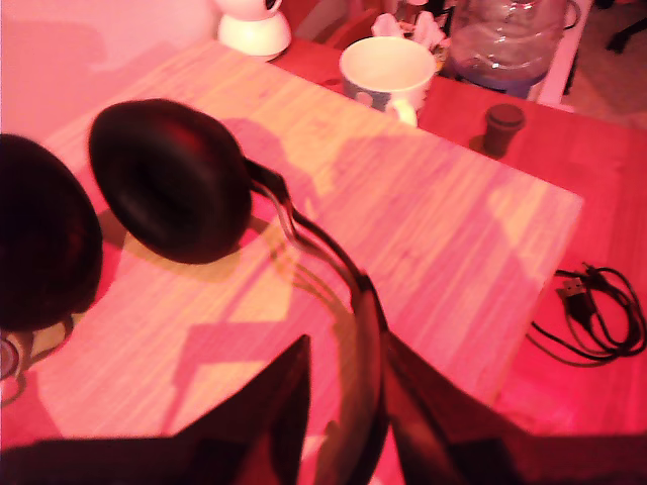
Let me know the depth of point (x=563, y=279). Use m. Digits only.
0.374
Measure point (x=563, y=279) to point (x=412, y=65), straight line. Use m. Digits only.
0.229
When you look at this photo, can you tell me which of the two, point (x=363, y=200) or point (x=195, y=382), is positioned farther away from the camera that took it?
point (x=363, y=200)
What's the camera's distance to point (x=202, y=323) (m)? Digits only.
0.197
Estimate the true distance between point (x=202, y=323) and point (x=363, y=200). Use m. Digits only.
0.101
How far off is point (x=561, y=119) from point (x=608, y=397) (m)? Digits only.
0.300
Estimate depth: point (x=412, y=65). Use m. Digits only.
0.418
